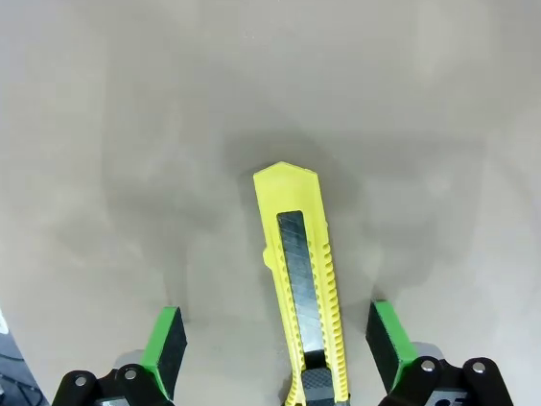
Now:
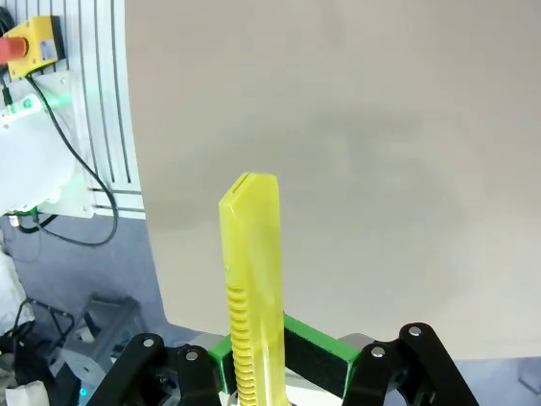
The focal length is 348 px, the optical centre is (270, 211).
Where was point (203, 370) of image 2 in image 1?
on the gripper
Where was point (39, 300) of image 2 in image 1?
[6, 374]
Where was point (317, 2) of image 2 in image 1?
[226, 29]
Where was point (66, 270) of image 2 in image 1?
hidden
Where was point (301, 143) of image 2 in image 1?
[224, 307]
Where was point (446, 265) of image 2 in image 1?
out of view
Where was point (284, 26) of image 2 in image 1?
[165, 88]
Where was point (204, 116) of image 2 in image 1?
[62, 261]
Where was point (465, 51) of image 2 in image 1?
[523, 108]
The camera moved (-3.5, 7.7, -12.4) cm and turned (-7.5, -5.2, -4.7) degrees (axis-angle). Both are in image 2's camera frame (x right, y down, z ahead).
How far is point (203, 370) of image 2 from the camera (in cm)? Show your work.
In image 1: it moves with the camera, so can't triangulate
Estimated depth ≈ 9.6 cm
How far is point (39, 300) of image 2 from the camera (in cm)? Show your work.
In image 1: (6, 374)
Lens distortion: too large to triangulate
Estimated depth ≈ 207.9 cm
